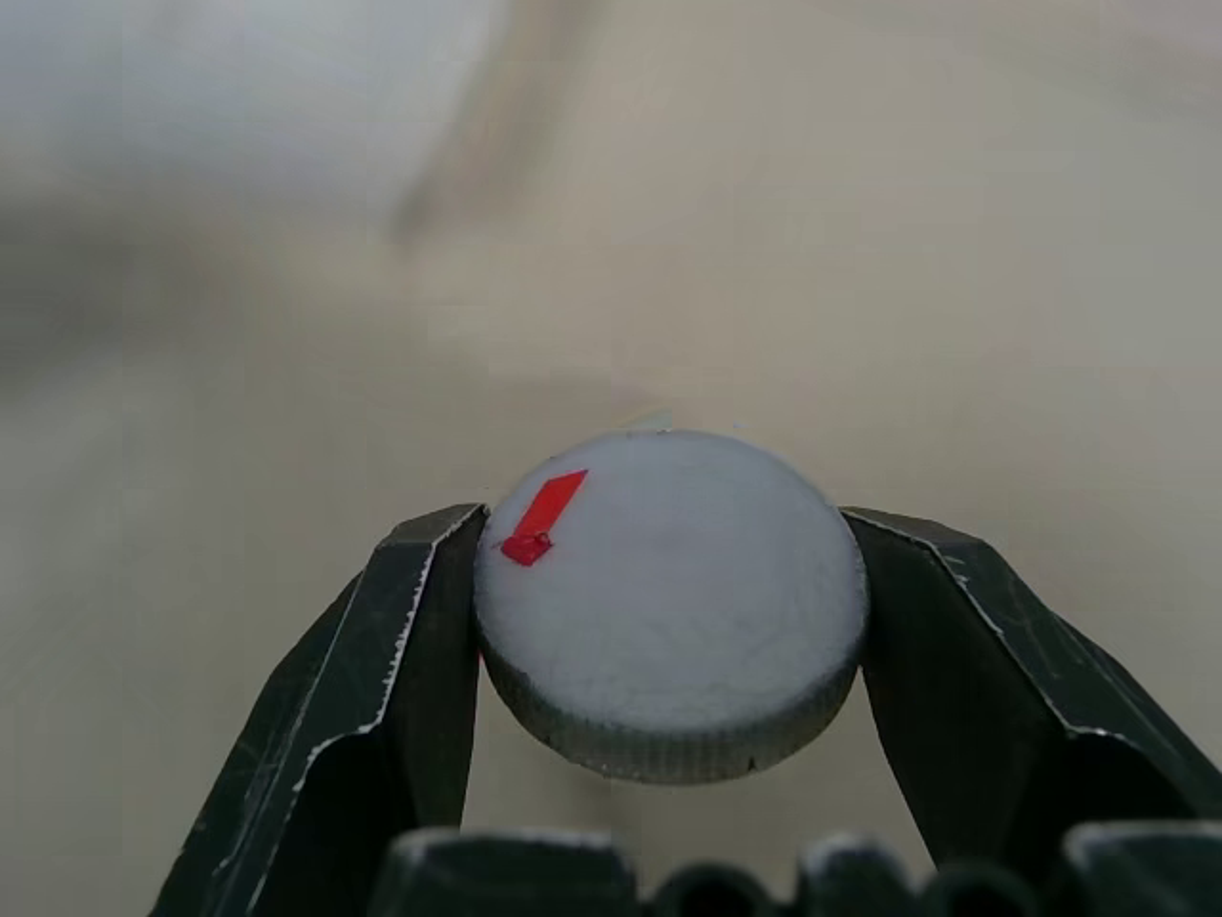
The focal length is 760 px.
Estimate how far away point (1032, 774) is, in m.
0.061
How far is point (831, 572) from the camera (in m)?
0.084
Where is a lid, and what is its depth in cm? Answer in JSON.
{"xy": [669, 604], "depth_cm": 8.1}
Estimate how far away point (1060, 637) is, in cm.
6.5
